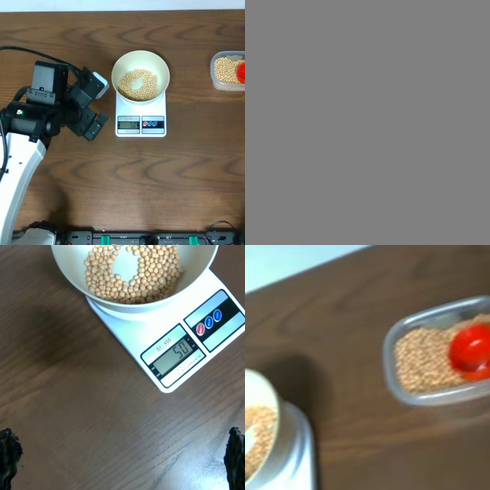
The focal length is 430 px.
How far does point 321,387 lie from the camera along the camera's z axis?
0.631 m

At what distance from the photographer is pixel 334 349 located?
0.652m

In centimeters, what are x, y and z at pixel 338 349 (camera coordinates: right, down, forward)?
(-4.3, -2.8, 65.0)

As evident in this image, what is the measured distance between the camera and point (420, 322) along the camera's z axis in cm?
53.6

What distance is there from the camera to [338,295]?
69.5 centimetres

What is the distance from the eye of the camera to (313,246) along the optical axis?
0.703 metres

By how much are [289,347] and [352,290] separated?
0.446 feet

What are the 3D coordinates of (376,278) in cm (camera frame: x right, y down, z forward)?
(1.5, -14.1, 68.0)

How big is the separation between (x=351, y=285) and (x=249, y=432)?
0.916ft

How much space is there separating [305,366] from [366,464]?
0.188m

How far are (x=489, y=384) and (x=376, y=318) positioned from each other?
227 millimetres

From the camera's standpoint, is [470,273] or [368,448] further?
[470,273]

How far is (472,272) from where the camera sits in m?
0.620

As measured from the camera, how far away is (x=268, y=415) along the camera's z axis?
1.942 ft

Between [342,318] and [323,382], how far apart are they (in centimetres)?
10.8

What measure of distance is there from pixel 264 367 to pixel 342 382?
0.147 meters

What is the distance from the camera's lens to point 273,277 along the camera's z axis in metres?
0.754

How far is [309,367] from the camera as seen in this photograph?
65.6 centimetres

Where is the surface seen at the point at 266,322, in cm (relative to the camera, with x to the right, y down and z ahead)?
(-17.0, -7.7, 73.0)
